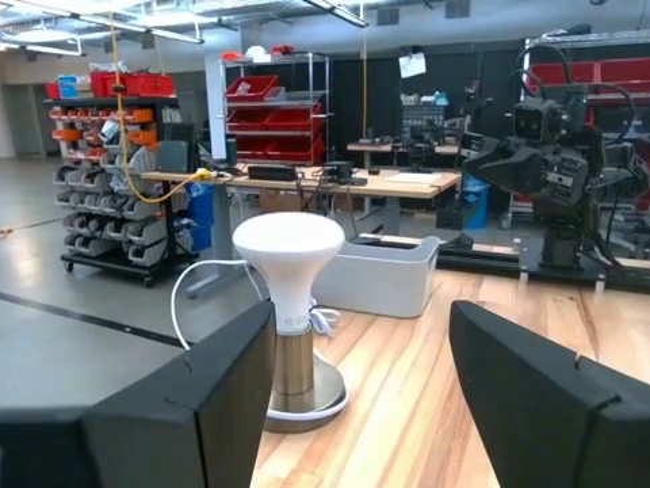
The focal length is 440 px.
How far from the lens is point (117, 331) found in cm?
247.4

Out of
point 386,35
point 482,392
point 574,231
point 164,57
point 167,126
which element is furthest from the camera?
point 164,57

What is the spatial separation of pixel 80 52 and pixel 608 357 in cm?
620.3

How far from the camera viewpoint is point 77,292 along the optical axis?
119.96 inches

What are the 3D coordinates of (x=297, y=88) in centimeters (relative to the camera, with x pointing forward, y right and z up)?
(545.7, -34.6, 192.4)

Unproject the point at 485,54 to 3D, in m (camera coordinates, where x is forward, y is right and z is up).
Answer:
(4.725, 1.734, 2.042)

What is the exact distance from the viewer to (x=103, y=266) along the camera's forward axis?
324.7cm

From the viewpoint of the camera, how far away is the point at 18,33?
516.5cm

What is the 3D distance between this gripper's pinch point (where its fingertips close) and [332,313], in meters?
0.461

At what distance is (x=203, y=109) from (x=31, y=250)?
8.942 feet

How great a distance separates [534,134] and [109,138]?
9.868 feet

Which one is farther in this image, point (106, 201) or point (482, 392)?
point (106, 201)

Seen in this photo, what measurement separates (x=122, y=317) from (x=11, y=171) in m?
4.776

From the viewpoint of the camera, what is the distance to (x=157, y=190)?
3.026 meters

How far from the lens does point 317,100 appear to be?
5308 millimetres

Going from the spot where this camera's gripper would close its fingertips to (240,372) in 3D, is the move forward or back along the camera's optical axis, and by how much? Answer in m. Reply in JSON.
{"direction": "back", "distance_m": 0.035}

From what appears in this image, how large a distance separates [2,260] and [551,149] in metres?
4.363

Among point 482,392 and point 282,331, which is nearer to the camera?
point 482,392

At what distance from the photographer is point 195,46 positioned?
5517 millimetres

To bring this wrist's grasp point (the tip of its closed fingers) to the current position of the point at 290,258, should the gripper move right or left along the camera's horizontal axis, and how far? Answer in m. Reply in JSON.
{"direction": "left", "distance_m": 0.038}

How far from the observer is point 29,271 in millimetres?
3444

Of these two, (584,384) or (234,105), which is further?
(234,105)

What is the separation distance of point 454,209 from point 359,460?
2.519 metres

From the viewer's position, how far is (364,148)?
4908 mm

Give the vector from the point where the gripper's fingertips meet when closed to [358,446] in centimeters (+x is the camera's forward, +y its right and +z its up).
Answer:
(24.9, 1.7, -14.7)

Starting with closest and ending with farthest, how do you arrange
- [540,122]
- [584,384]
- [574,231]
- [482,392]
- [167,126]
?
[584,384] < [482,392] < [540,122] < [574,231] < [167,126]

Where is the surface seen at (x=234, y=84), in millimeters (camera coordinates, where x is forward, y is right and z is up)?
(5613, -1151, 2032)
